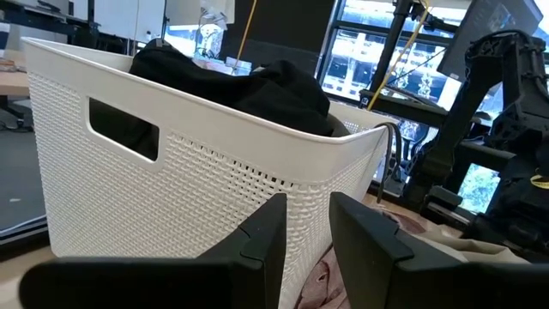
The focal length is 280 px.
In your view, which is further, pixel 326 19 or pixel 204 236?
pixel 326 19

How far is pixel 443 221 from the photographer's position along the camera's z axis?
2.152 feet

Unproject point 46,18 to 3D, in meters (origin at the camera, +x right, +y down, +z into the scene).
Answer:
(-1.742, -1.051, 2.081)

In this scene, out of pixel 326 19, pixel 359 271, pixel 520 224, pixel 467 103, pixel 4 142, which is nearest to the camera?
pixel 359 271

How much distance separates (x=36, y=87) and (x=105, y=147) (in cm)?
9.2

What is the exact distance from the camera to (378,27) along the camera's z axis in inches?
111.11

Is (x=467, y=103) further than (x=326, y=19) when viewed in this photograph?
No

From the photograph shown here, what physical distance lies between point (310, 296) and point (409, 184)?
548 millimetres

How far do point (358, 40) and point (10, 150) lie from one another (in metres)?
3.03

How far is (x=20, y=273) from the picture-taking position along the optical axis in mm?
271

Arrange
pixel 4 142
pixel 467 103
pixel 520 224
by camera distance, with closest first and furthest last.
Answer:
pixel 520 224 → pixel 467 103 → pixel 4 142

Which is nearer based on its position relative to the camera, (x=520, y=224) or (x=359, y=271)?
(x=359, y=271)

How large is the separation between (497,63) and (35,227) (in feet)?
2.54

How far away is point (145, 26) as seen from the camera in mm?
2896

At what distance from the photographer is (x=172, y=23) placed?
303.3 centimetres

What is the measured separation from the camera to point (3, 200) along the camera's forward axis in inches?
51.23

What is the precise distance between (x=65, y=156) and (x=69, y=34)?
2715 mm

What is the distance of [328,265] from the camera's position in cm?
27.3

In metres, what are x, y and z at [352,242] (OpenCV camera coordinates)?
(0.021, 0.024, 0.079)

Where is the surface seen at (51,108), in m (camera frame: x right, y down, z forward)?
(-0.184, -0.040, 0.224)

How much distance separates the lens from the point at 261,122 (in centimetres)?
13.4

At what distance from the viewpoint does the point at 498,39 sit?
0.50 m

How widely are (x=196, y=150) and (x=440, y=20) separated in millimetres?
1429
